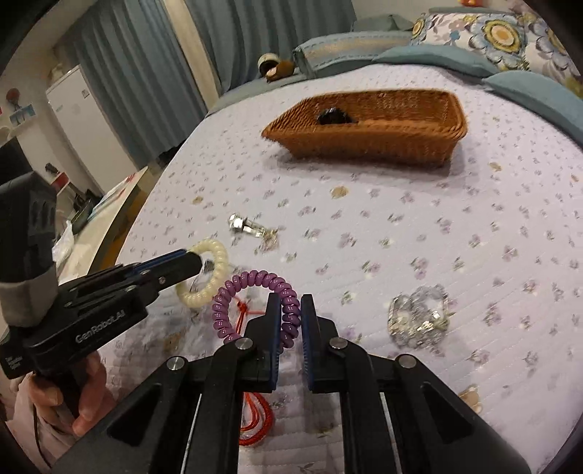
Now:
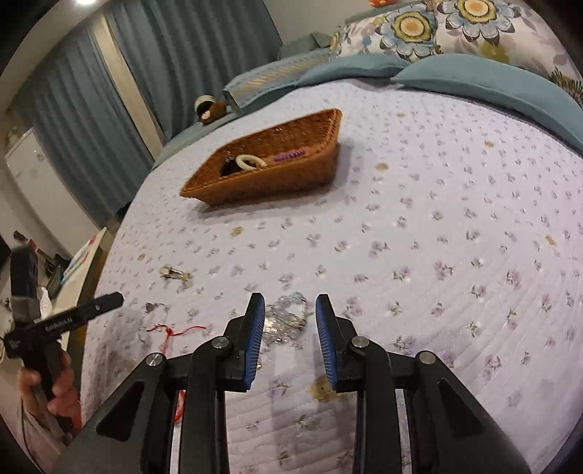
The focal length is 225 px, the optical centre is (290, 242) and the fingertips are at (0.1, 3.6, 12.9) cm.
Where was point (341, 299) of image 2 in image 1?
[482, 301]
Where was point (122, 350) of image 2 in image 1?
[164, 325]
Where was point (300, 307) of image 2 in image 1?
[440, 304]
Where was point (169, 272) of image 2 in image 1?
[241, 224]
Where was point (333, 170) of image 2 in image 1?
[450, 154]
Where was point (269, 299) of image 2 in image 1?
[400, 287]
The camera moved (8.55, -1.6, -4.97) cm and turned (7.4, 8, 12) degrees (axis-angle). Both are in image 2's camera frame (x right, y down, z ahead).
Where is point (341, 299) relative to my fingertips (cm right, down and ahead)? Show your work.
Match in image 1: (482, 301)
Lens distortion: too large to triangulate
Depth by eye ≈ 17.5 cm
Right of the camera ≈ 4.1 cm
Down from the camera ≈ 4.6 cm
From the fingertips = (right, down, depth) - fingertips = (4.1, 4.6, 17.5) - (0.1, 3.6, 12.9) = (4.0, 1.0, 4.6) cm
Would the fingertips close on that exact spot? no
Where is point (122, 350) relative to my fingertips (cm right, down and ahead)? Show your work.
Match in image 1: (164, 325)
Lens distortion: too large to triangulate
Depth by eye ≈ 20.9 cm
Right of the camera ≈ -22.3 cm
Down from the camera ≈ 14.3 cm
From the fingertips = (right, down, depth) - fingertips = (-22.3, 14.3, 20.9) - (0.1, 3.6, 12.9) = (-22.4, 10.7, 8.0) cm
Would the fingertips close on that exact spot? no
